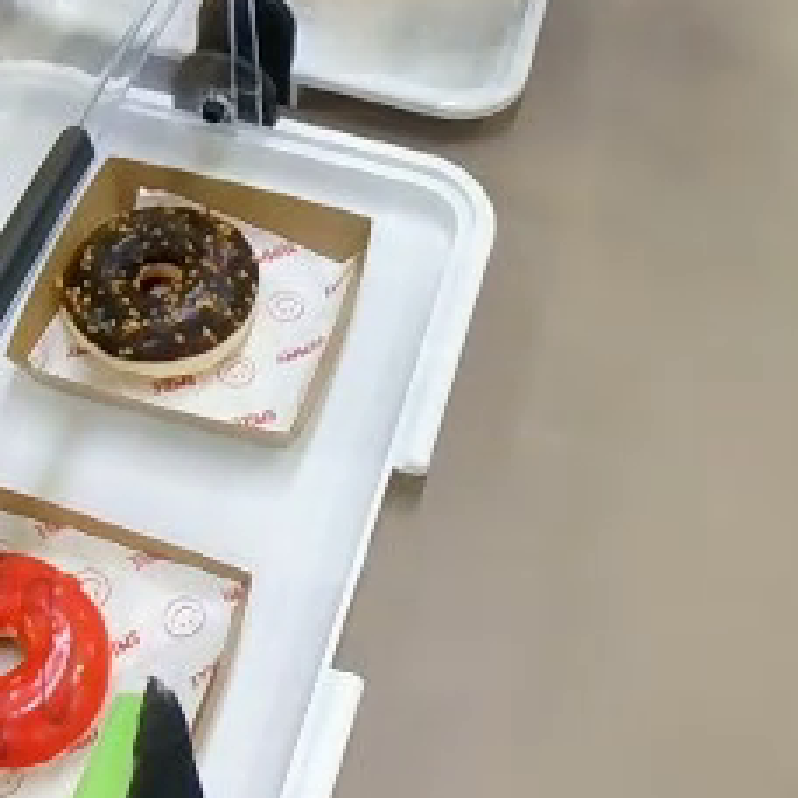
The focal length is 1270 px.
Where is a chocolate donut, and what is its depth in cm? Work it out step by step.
Position in the image: (159, 288)
Edge pixels: (64, 290), (257, 290)
Span in pixels = 257 − 64 = 193 px
Real span ≈ 9.2 cm
Depth = focal length × real span / span in pixels = 1270 × 9.2 / 193 = 60.5 cm
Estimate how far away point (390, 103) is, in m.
0.681
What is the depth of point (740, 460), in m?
0.603
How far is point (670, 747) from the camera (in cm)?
51.7
